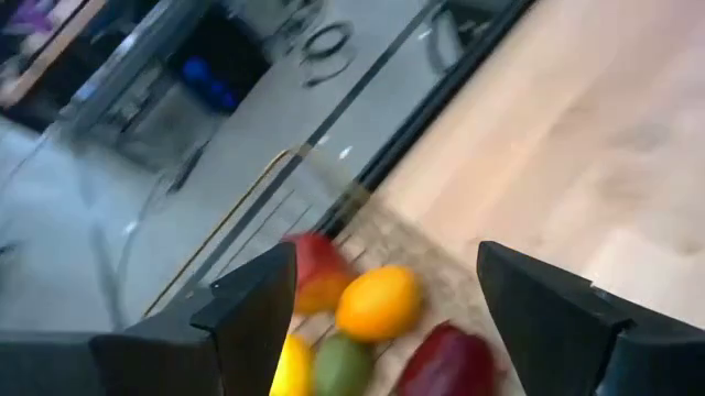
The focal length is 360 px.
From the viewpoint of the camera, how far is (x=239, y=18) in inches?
86.58

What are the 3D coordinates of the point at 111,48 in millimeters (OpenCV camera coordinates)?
(-1428, -897, 2069)

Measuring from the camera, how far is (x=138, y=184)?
2.503m

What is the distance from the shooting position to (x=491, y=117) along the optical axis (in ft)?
1.236

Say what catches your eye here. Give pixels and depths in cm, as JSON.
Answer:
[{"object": "red apple", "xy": [320, 270], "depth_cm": 30.4}, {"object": "lemon", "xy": [289, 369], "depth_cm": 30.4}]

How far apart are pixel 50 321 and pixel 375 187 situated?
2850mm

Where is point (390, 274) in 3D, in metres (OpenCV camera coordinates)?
(0.030, 0.062, 0.305)

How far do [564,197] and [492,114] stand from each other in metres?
0.118

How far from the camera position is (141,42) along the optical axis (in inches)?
80.15

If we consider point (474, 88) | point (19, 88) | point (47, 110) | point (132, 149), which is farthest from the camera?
point (132, 149)

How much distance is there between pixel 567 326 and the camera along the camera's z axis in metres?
0.067

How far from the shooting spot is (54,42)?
5.784 ft

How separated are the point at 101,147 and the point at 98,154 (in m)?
0.989

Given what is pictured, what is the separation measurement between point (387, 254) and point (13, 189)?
489.9 cm

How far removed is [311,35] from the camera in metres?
2.275

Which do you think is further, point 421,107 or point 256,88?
point 256,88

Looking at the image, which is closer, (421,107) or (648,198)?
(648,198)

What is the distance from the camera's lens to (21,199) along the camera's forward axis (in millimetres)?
3457
